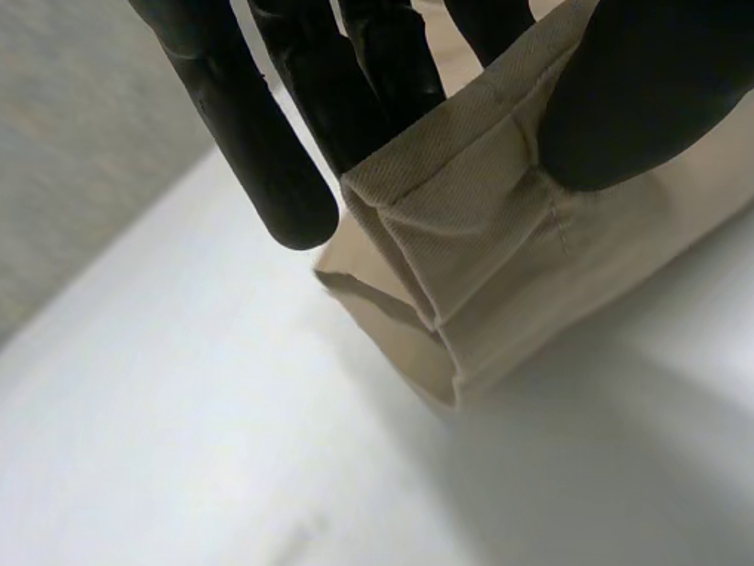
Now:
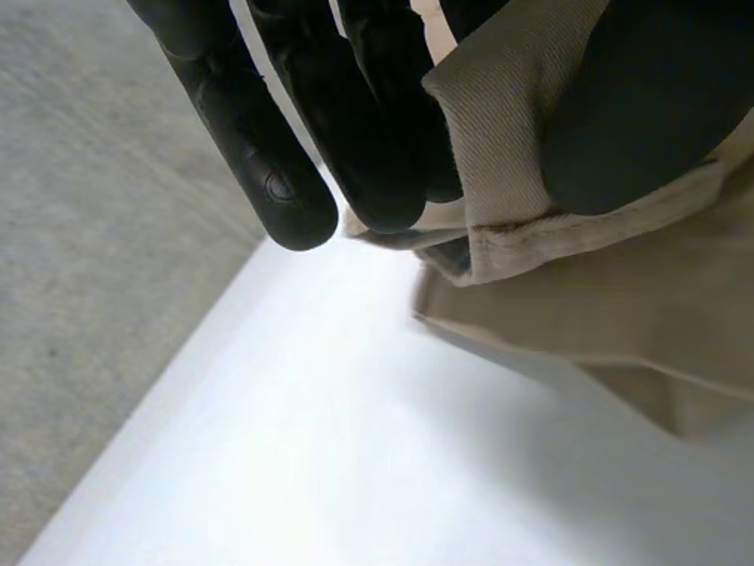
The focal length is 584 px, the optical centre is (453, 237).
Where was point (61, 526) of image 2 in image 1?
[137, 236]
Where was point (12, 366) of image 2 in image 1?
[106, 93]
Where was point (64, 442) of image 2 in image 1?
[140, 171]
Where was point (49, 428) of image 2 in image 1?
[129, 156]
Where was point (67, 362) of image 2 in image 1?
[151, 102]
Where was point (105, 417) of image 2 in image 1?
[176, 159]
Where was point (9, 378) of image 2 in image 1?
[102, 103]
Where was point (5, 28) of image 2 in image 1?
out of view
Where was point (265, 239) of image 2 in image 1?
hidden
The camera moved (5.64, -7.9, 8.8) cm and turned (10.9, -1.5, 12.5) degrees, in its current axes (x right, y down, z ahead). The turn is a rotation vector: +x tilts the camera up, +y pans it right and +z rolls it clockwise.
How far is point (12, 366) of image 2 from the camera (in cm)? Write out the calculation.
Match in image 1: (106, 93)
Lens distortion: small
Without the rotation = (106, 93) rotated by (-10.9, 1.5, -12.5) degrees = (121, 281)
Disparity in x = 121 - 12 = 109 px
Pixels from centre = 121 - 453 = -332 px
Depth = (focal length * move right - pixels from centre * move ahead) / disparity = (584 * 5.64 - (-332) * 8.8) / 109 = (3293.76 - (-2921.6)) / 109 = 6215.36 / 109 = 57.0 cm
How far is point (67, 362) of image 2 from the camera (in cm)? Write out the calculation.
Match in image 1: (151, 102)
Lens distortion: small
Without the rotation = (151, 102) rotated by (-10.9, 1.5, -12.5) degrees = (165, 280)
Disparity in x = 165 - 67 = 98 px
Pixels from centre = 165 - 453 = -288 px
Depth = (focal length * move right - pixels from centre * move ahead) / disparity = (584 * 5.64 - (-288) * 8.8) / 98 = (3293.76 - (-2534.4)) / 98 = 5828.16 / 98 = 59.5 cm
